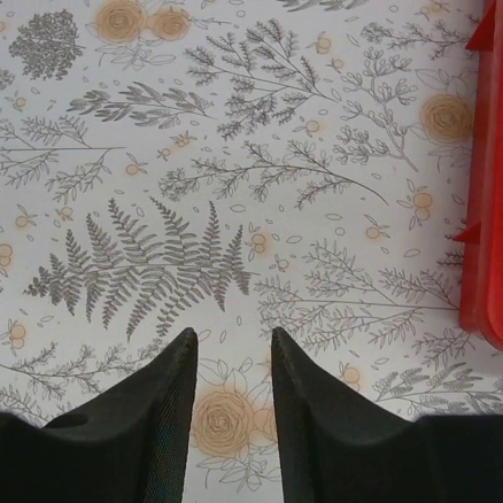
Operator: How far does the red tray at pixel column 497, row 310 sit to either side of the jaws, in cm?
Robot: right: 12.8 centimeters
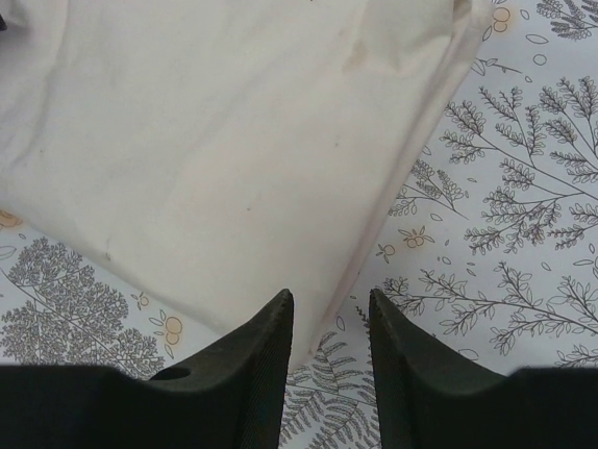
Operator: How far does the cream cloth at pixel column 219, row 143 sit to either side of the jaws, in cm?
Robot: left: 5.8 centimeters
